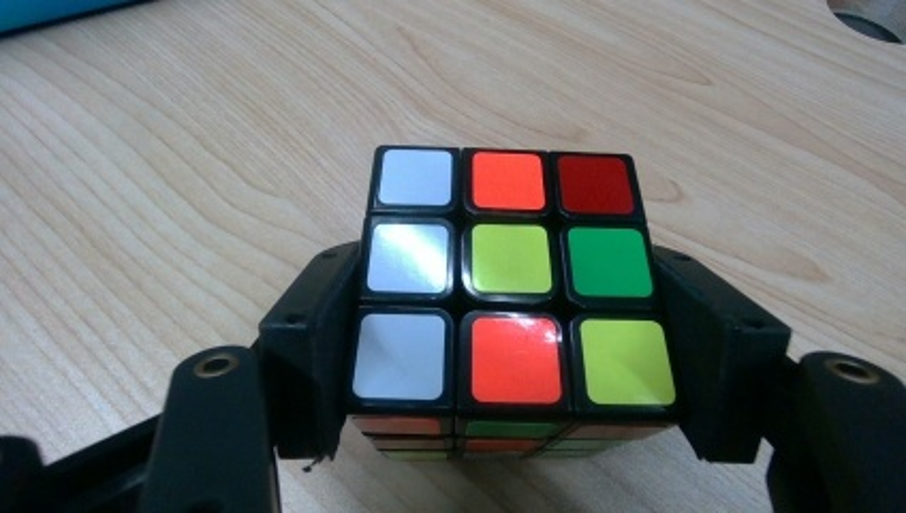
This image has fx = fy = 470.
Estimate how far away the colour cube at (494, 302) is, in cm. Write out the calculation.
Actual span ≈ 4.8 cm
Edge pixels: (362, 302), (659, 302)
Span in the image = 659 − 362 = 297 px
Distance = focal length × actual span ÷ span in the image = 470 × 4.8 ÷ 297 = 7.6 cm
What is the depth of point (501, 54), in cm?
20.0
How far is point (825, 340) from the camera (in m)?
0.138
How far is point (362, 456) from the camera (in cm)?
12.0
